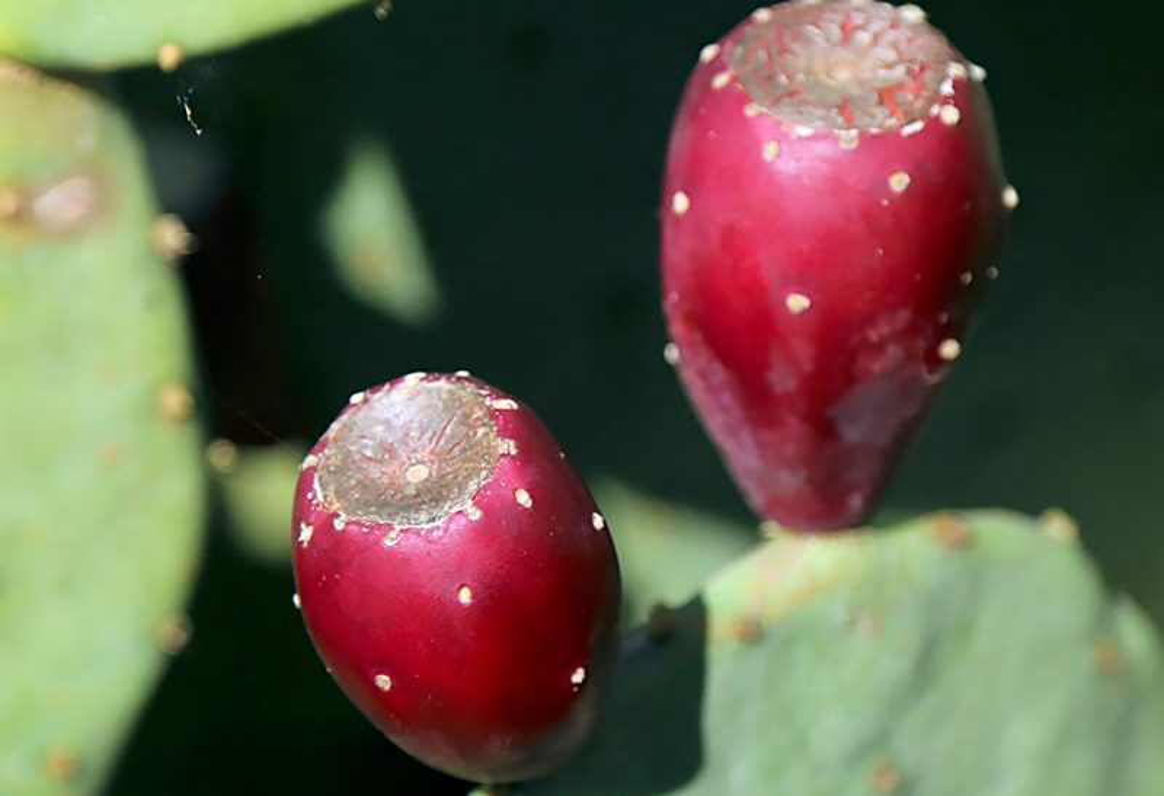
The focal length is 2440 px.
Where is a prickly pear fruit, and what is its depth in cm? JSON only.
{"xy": [457, 575], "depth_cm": 30.5}
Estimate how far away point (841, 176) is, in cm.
32.3
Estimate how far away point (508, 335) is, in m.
0.44
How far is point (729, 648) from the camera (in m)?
0.36
